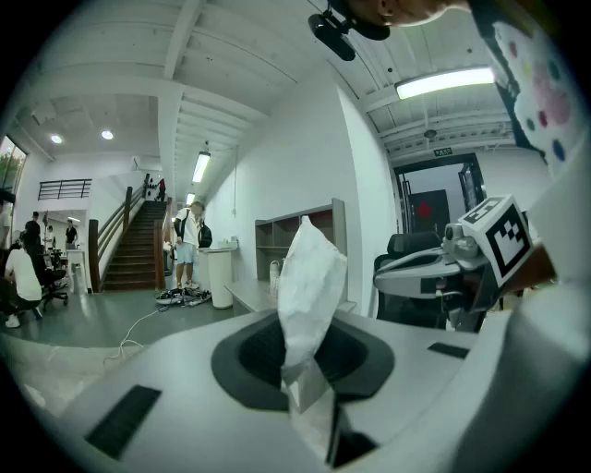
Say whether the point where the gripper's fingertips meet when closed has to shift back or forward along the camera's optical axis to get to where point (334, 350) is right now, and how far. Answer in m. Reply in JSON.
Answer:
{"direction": "back", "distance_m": 0.038}

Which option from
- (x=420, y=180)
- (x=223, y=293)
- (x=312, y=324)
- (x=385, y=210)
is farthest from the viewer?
(x=420, y=180)

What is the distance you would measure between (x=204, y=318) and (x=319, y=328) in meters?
1.788

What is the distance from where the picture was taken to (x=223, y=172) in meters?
2.717

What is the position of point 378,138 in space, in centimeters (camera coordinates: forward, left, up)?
(161.5, -120.4, 143.3)

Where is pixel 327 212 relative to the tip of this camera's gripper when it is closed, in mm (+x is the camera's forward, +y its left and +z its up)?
(703, -180, 195)

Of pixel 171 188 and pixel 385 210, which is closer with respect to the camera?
pixel 385 210

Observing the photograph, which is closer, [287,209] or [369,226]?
[369,226]

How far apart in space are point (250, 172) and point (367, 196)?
4.994ft

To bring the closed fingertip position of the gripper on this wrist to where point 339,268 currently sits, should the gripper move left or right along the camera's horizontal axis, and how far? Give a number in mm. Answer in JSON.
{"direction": "right", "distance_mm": 21}

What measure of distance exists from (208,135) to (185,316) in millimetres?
2695

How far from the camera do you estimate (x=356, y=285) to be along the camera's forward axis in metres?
0.746

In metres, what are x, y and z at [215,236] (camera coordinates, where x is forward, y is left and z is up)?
(3.072, 1.933, -0.011)

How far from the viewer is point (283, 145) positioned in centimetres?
122.2

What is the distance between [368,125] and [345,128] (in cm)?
101.2

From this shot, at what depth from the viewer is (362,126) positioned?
1075mm

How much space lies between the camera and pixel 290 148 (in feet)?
3.788

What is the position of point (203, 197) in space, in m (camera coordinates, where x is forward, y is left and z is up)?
(4.244, 3.225, 1.343)

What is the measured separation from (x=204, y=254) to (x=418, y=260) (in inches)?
94.74

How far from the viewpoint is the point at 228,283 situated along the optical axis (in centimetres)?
162.9

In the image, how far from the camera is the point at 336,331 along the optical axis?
74mm

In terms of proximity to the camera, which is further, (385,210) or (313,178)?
(385,210)

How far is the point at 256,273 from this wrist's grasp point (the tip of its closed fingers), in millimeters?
1636

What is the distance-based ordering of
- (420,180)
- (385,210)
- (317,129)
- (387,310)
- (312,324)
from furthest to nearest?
1. (420,180)
2. (385,210)
3. (317,129)
4. (387,310)
5. (312,324)

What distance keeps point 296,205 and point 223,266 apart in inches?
46.93

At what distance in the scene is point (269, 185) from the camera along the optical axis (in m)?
1.397

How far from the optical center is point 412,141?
187.7 centimetres
